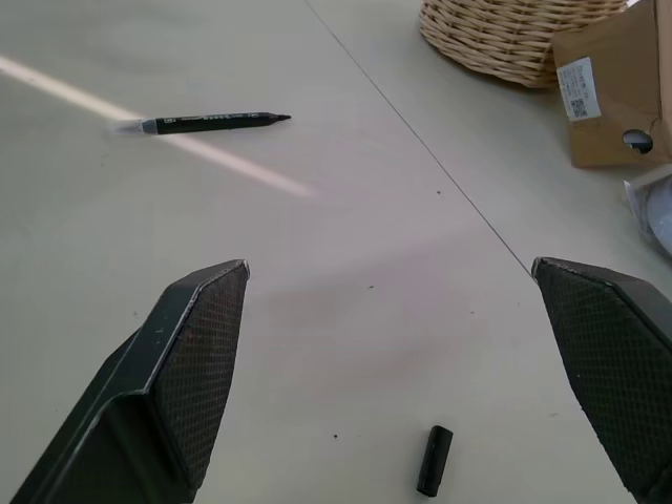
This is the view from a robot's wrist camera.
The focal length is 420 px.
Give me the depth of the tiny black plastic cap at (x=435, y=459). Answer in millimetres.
around 207mm

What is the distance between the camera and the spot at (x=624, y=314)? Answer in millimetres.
around 69mm

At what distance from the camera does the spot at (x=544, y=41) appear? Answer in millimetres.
around 401mm

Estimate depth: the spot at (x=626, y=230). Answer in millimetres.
around 355mm

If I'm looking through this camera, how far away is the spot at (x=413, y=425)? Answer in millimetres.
around 219mm

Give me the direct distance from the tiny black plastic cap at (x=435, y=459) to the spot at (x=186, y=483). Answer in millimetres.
around 172mm

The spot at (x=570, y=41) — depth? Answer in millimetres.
around 354mm

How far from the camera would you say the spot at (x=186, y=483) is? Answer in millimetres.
around 68mm

